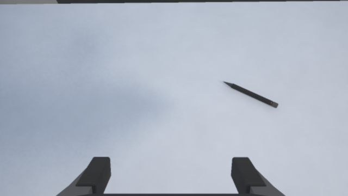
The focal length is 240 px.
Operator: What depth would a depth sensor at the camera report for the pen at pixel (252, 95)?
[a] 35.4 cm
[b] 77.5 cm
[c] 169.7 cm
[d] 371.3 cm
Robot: a
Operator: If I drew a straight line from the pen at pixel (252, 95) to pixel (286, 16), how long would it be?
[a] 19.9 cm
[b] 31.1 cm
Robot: a
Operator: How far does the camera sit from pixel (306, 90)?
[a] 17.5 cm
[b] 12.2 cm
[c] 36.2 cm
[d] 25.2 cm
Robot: c
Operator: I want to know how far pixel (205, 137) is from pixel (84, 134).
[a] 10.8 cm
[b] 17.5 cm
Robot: b
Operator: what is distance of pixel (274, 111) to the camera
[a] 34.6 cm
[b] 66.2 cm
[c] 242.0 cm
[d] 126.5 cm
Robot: a
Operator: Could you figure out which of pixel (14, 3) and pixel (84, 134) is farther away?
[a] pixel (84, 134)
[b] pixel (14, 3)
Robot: b
